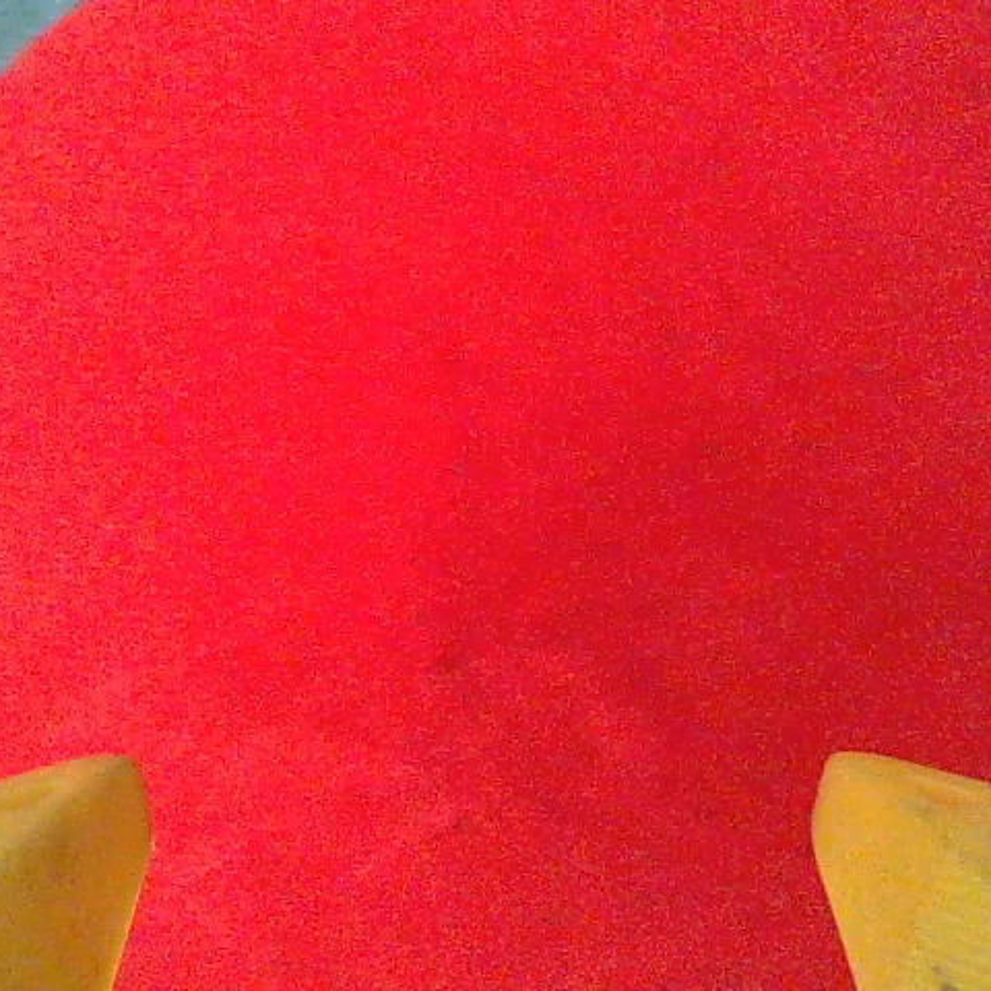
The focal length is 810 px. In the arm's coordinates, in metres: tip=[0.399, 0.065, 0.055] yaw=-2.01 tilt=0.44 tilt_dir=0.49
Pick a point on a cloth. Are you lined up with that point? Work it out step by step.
Cloth: at (475, 434)
Going straight down, the gripper lands at: (552, 683)
Gap right in the image ~ -0.011 m
Gap up in the image ~ 0.038 m
Image right, in the arm's axes = (cos(yaw), sin(yaw)) = (cos(-2.01), sin(-2.01)) = (-0.425, -0.905)
Image up, in the arm's axes = (-sin(yaw), cos(yaw)) = (0.905, -0.425)
Move = gap right * image right + gap up * image up = -0.011 * (-0.425, -0.905) + 0.038 * (0.905, -0.425) = (0.039, -0.006) m
Target = tip + move = (0.399, 0.065) + (0.039, -0.006) = (0.438, 0.059) m
Length of the move = sqrt(0.039**2 + (-0.006)**2) = 0.039 m
Lined up (within 0.02 m)? 0.039 >= 0.02, so no
